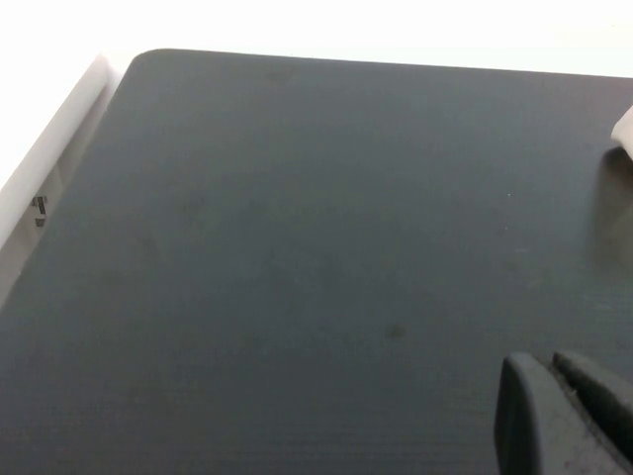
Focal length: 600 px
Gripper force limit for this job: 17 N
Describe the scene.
A dark, mostly bare surface with a rounded far corner fills most of the view, against a very bright white background. Dark gripper fingers reach in at the lower right, and part of a white object shows at the right edge. A white rail-like bar runs along the left side.
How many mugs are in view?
There are no mugs in view.
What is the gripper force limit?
17 N
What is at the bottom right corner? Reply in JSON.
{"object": "dark gripper fingers"}
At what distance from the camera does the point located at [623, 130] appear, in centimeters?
The depth is 47.5 centimeters.
